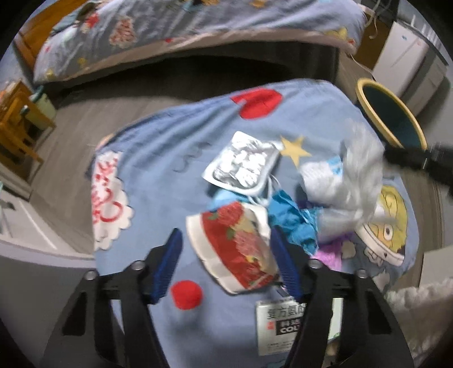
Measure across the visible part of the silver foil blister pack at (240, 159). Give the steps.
Actual size ≈ 6.6 cm
Endpoints: (221, 150), (269, 174)
Size in the image = sqrt((269 - 221)^2 + (174 - 150)^2) = 54 px
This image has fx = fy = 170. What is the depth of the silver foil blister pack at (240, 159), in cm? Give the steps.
Distance from the camera = focal length * actual size / size in the image = 170 * 6.6 / 54 = 20.8 cm
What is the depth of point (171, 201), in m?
0.21
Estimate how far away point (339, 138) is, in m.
0.24
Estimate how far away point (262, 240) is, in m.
0.13
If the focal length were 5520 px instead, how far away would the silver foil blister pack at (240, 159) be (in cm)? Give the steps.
Distance from the camera = focal length * actual size / size in the image = 5520 * 6.6 / 54 = 674.7 cm
